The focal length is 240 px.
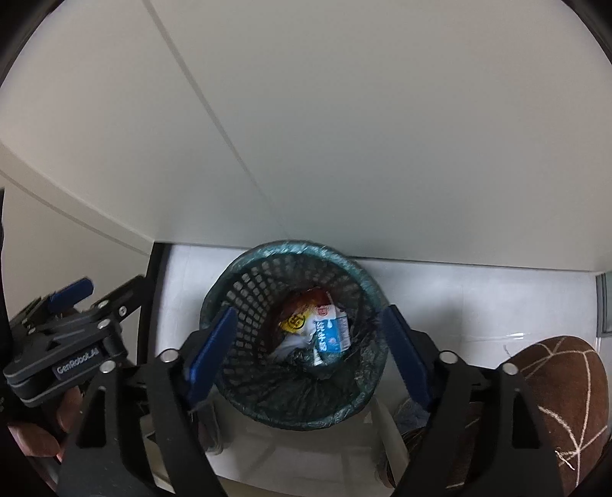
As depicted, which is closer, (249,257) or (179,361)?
(179,361)

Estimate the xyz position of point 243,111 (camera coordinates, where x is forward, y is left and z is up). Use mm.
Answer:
(146, 50, 100)

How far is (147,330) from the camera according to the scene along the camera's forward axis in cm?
58.9

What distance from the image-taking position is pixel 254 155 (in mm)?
198

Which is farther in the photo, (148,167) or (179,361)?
(148,167)

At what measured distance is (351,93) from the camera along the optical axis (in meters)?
0.122

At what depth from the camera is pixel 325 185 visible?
0.235 m

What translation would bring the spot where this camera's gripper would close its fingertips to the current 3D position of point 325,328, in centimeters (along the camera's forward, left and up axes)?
(35.9, -2.8, -13.3)

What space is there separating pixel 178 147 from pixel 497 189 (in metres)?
0.315

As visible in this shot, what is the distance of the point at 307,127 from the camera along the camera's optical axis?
15.7 centimetres

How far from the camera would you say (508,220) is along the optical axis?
223mm

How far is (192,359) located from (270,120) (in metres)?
0.159

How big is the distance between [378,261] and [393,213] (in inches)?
11.50

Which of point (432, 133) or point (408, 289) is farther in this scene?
point (408, 289)

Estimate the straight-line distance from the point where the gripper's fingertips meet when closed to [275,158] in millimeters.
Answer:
143

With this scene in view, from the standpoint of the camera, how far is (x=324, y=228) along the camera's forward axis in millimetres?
352

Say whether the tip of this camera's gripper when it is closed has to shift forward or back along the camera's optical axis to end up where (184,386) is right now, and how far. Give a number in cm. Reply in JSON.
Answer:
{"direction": "back", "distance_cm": 6.5}

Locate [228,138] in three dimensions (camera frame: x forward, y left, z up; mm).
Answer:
(177, 71, 94)

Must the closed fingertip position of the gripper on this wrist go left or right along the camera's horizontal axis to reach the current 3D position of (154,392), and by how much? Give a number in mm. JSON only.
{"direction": "left", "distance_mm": 53}

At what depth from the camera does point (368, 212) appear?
28.0cm

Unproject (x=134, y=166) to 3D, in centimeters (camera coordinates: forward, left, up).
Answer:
(21.5, 21.8, 10.2)

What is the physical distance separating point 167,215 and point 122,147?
0.207 meters

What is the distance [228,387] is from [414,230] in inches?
14.27

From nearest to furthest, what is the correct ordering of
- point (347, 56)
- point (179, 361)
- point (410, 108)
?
1. point (179, 361)
2. point (347, 56)
3. point (410, 108)

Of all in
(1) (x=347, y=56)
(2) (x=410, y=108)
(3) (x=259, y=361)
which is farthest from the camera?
(3) (x=259, y=361)

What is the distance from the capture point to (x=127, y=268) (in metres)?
0.475

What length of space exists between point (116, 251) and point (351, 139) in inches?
23.28
